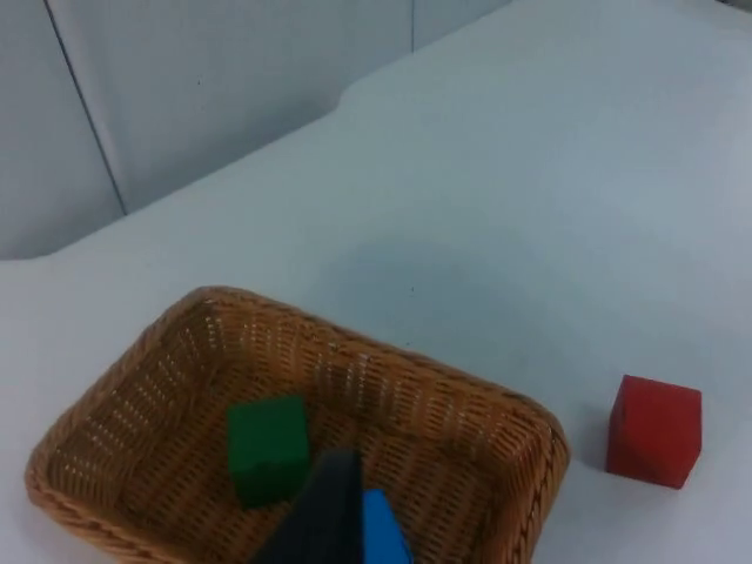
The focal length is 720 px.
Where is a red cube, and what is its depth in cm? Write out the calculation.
Position in the image: (655, 431)
Edges: (645, 481), (666, 383)
Size in pixels = sqrt((666 - 645)^2 + (481 - 383)^2) = 100 px
True size ≈ 6.6 cm
Distance from the camera = focal length * true size / size in pixels = 720 * 6.6 / 100 = 47.5 cm
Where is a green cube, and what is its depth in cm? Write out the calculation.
Position in the image: (268, 449)
Edges: (263, 399), (273, 503)
Size in pixels = sqrt((273 - 263)^2 + (503 - 399)^2) = 104 px
True size ≈ 6.8 cm
Distance from the camera = focal length * true size / size in pixels = 720 * 6.8 / 104 = 47.1 cm
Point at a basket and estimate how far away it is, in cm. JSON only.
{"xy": [107, 405], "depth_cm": 47.8}
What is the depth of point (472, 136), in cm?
77.1
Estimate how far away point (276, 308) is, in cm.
52.2
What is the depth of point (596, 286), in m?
0.613
